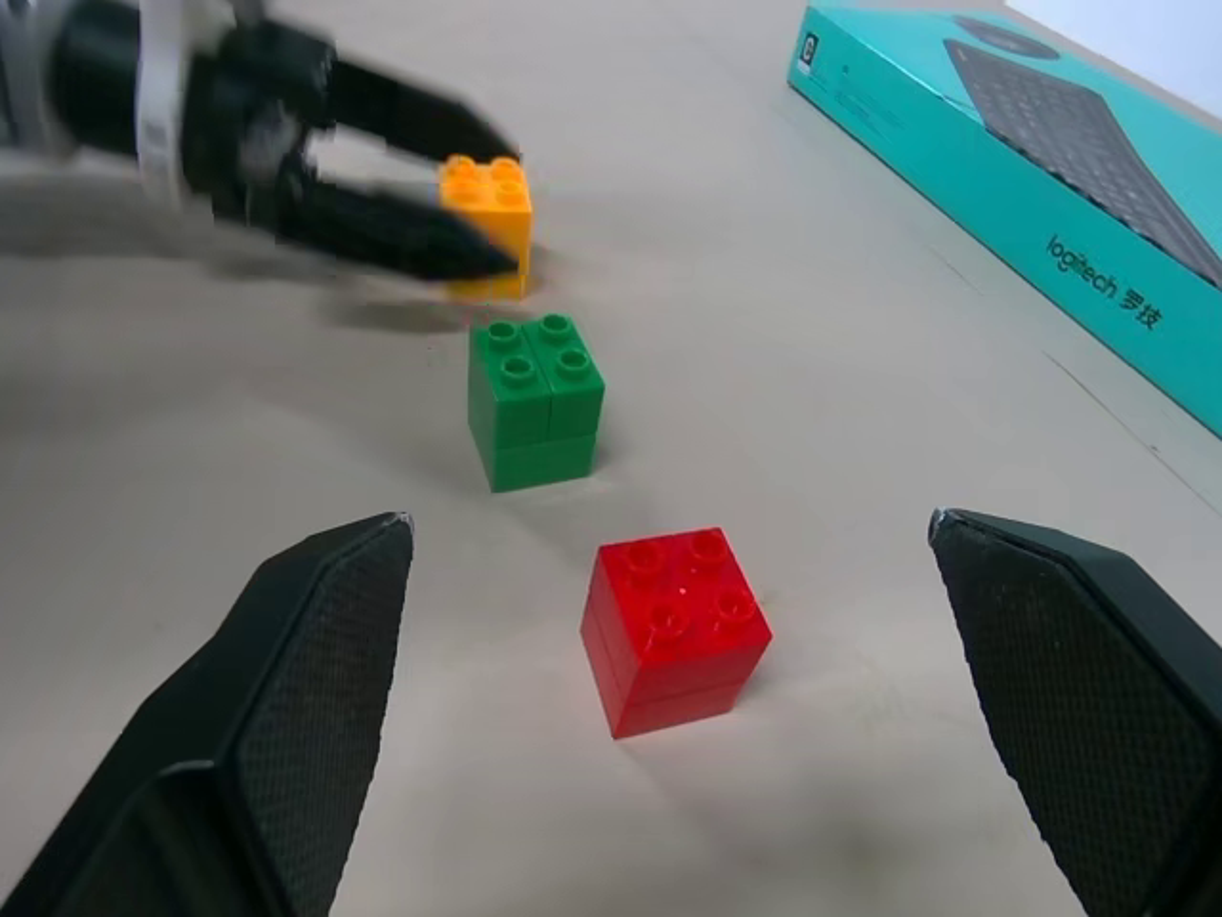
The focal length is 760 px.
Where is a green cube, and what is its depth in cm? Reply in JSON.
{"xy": [535, 402], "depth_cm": 20.1}
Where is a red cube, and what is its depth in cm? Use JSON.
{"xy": [671, 629], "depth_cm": 15.5}
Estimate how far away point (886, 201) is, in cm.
39.5
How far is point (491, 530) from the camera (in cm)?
21.2
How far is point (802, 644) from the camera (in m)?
0.199
